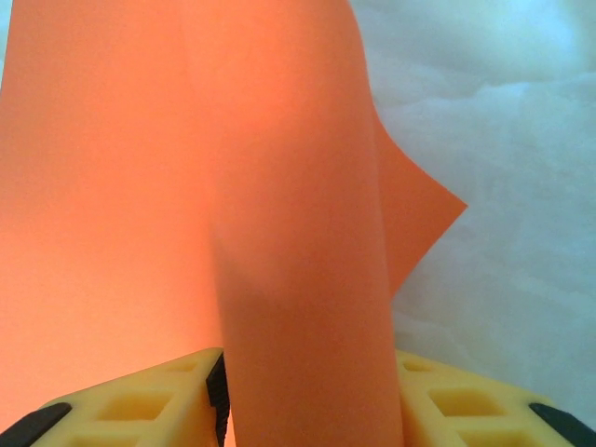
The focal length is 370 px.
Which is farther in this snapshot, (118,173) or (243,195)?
(118,173)

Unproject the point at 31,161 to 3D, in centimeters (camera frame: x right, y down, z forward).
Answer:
(-8.9, -2.2, 12.0)

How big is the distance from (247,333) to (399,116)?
2.42 inches

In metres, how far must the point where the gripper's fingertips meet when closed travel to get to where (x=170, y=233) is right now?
0.05

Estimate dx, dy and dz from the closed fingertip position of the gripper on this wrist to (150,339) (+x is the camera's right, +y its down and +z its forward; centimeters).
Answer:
(-4.6, -0.1, 1.9)

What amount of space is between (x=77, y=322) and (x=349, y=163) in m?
0.11

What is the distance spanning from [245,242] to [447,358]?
0.06 meters

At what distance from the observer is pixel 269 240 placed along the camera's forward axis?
0.06 meters

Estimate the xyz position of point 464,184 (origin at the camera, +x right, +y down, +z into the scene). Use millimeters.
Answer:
(39, -10, 85)

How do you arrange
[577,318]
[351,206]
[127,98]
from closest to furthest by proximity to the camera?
[351,206], [577,318], [127,98]

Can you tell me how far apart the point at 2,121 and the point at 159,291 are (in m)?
0.08

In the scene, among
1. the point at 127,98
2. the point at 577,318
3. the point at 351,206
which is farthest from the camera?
the point at 127,98

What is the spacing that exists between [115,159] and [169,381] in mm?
71

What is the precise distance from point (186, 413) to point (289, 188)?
43 mm

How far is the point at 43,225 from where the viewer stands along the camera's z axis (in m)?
0.12

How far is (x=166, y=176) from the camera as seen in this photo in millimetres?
106

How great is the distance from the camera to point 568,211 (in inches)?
3.13

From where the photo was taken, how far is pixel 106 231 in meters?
0.11

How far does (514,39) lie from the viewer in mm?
80

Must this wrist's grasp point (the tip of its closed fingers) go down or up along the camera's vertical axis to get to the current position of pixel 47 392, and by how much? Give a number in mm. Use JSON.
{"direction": "down", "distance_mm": 23}

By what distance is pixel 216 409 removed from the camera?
3.27 inches

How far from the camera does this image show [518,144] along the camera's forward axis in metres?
0.08

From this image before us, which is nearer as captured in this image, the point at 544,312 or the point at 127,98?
the point at 544,312

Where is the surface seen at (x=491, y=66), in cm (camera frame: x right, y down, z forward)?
(4.3, -3.6, 8.2)

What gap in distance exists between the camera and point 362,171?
61 millimetres

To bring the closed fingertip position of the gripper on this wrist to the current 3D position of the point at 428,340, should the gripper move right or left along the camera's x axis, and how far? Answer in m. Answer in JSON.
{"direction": "right", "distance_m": 0.032}

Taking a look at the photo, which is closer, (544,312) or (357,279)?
(357,279)
